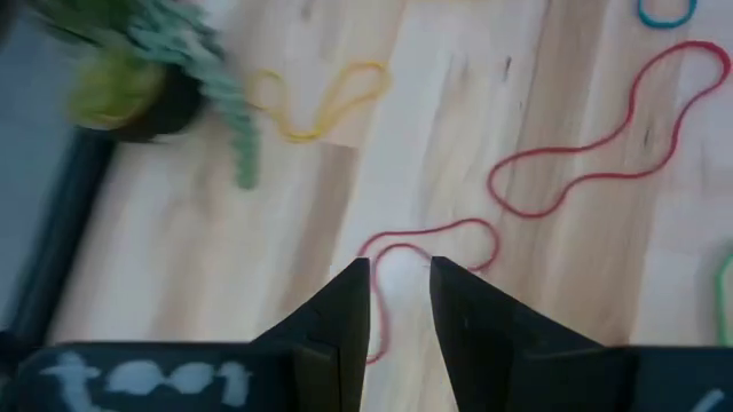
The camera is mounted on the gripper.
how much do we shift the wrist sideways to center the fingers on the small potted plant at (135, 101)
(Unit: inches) 6.5 in to the left
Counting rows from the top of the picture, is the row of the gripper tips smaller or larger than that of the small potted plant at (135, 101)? larger
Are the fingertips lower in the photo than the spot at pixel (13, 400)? no
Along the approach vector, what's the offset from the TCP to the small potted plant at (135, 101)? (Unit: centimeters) about 15.7 cm
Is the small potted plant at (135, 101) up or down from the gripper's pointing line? up
